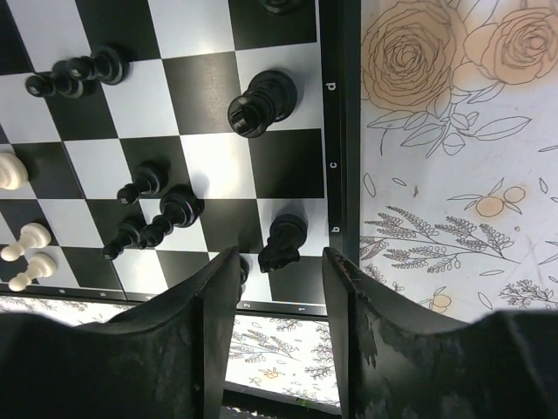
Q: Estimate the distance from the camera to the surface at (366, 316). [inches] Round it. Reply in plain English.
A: Maybe 3 inches.
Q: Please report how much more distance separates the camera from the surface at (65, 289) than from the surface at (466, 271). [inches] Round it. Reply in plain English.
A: Roughly 2 inches.
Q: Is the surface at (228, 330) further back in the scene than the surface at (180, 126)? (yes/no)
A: No.
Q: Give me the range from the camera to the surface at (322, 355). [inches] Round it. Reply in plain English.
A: The depth is 9 inches.
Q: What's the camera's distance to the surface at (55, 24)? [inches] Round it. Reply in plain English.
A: 5 inches, roughly.
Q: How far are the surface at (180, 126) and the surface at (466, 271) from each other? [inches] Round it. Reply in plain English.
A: roughly 6 inches
